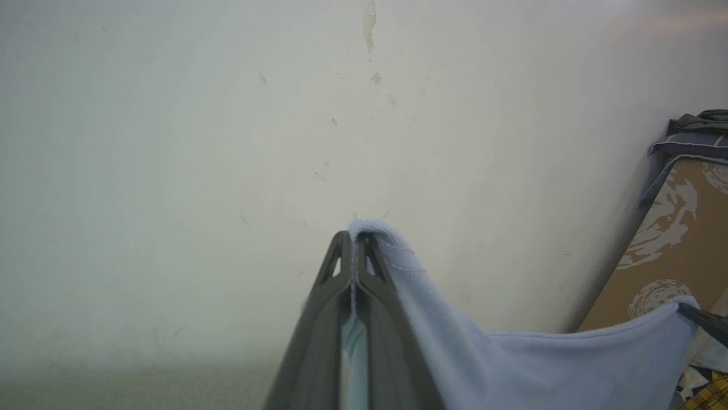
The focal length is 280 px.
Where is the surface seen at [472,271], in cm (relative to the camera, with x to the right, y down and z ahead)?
(27.2, 16.9, 71.9)

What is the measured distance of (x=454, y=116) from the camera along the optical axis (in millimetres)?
534

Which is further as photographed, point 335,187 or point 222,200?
point 335,187

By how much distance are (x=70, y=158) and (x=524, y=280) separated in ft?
3.313

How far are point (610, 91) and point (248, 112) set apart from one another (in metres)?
0.834

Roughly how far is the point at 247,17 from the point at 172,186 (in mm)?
263

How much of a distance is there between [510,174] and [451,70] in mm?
289

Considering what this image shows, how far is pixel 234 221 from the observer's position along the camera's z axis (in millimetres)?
468

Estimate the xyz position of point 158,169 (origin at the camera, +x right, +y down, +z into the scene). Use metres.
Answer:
(-0.298, -0.051, 0.403)

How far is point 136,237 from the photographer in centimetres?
42.6

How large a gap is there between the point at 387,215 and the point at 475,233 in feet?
0.804

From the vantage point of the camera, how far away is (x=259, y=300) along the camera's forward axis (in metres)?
0.539

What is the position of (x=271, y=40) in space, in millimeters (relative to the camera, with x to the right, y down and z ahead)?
(-129, -229, 384)

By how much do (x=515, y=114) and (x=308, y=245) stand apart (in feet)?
1.646

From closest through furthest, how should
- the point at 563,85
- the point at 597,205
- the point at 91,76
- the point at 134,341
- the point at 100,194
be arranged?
the point at 91,76
the point at 100,194
the point at 134,341
the point at 563,85
the point at 597,205

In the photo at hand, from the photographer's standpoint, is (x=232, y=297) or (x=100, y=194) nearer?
(x=100, y=194)

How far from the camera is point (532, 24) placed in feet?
1.713

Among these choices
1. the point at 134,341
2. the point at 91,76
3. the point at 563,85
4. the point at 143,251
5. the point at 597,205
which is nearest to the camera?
the point at 91,76

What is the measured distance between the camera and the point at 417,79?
479mm

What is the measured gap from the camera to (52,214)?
14.82 inches

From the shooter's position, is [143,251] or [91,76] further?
[143,251]

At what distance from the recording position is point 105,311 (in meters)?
0.450

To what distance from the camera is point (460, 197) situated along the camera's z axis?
2.017ft
